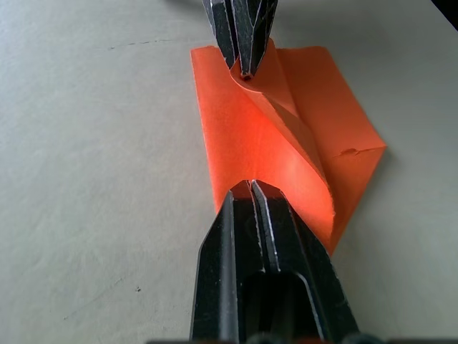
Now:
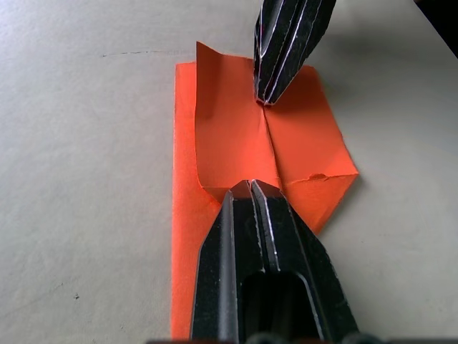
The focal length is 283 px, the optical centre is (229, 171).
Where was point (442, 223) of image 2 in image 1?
out of view
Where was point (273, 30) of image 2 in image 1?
moved
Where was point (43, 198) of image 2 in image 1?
[82, 198]
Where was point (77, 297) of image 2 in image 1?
[139, 289]
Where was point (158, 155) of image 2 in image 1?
[190, 145]
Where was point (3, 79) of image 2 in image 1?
[11, 80]
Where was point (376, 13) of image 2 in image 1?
out of view
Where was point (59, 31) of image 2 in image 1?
[59, 24]
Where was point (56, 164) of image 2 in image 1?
[88, 163]
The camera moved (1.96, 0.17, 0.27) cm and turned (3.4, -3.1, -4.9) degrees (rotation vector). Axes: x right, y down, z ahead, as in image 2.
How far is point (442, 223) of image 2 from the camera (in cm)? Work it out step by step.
In image 1: out of view, so can't triangulate
Estimated depth: about 10.4 cm
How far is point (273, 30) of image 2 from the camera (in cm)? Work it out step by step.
In image 1: it moved, so can't triangulate
Estimated depth: about 11.6 cm
